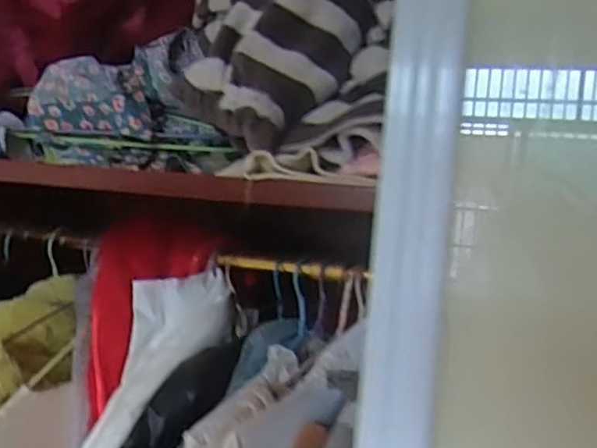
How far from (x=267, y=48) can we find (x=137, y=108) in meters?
0.200

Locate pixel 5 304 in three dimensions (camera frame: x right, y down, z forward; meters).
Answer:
(-0.360, 0.099, 0.780)

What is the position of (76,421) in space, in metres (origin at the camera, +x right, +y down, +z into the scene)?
(-0.272, 0.242, 0.777)

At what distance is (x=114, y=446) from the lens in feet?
2.227

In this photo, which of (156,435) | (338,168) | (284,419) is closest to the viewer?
(338,168)

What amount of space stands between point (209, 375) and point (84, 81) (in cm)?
34.1

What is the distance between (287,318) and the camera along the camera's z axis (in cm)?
75.5

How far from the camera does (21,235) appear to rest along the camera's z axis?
0.865 m

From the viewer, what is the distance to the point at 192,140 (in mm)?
689

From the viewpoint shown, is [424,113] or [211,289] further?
[211,289]

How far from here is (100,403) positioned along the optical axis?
2.567 feet

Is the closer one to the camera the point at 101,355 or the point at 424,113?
the point at 424,113

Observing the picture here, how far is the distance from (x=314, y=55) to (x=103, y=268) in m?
0.435

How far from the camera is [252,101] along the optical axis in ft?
1.587

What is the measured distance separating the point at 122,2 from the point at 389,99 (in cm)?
52.9

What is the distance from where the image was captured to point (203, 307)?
2.499 feet

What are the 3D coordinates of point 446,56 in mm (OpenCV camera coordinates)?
(81, -92, 339)

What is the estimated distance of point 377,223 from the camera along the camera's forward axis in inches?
13.51

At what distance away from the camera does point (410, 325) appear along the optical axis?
338 millimetres

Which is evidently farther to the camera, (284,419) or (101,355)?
(101,355)

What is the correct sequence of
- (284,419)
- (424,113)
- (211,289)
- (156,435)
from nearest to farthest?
(424,113)
(284,419)
(156,435)
(211,289)

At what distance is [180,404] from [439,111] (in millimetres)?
475

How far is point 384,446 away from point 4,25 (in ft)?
2.292
